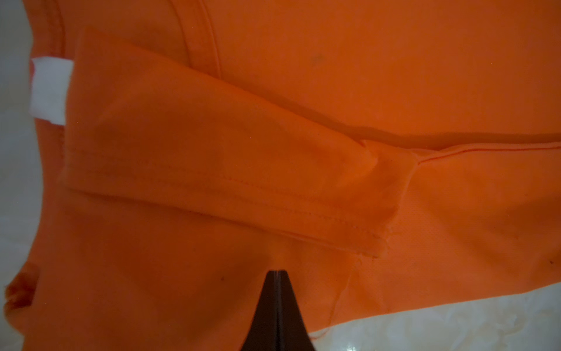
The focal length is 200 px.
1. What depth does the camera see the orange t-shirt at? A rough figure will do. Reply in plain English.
The distance between the camera and the orange t-shirt comes out to 11 cm.
